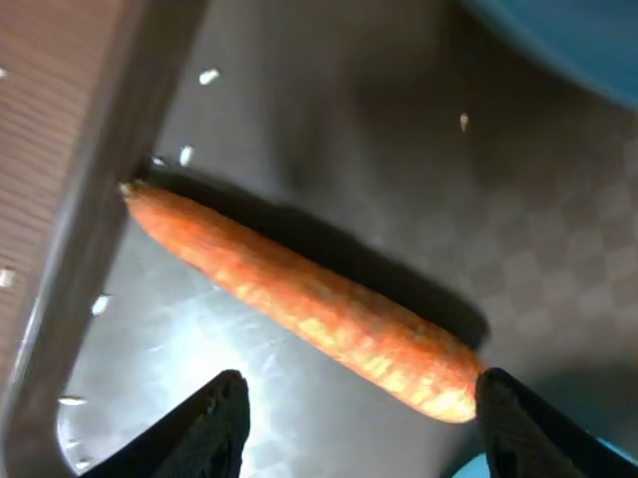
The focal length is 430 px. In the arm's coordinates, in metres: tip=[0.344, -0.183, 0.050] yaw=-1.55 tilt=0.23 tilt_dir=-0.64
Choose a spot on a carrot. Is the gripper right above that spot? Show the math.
Carrot: pixel (374, 336)
Going straight down, the gripper lands at: (337, 320)
Error right in the image ≈ 0.011 m
Error up in the image ≈ -0.005 m
Image right, in the arm's axes = (cos(yaw), sin(yaw)) = (cos(-1.55), sin(-1.55)) = (0.021, -1.000)
Image up, in the arm's axes = (-sin(yaw), cos(yaw)) = (1.000, 0.021)
Move = error right · image right + error up · image up = 0.011 · (0.021, -1.000) + (-0.005) · (1.000, 0.021) = (-0.005, -0.011) m
Target = tip + move = (0.344, -0.183) + (-0.005, -0.011) = (0.339, -0.194) m
Distance to move = √((-0.005)² + (-0.011)²) = 0.012 m
Lined up (within 0.02 m)? 0.012 < 0.02, so yes
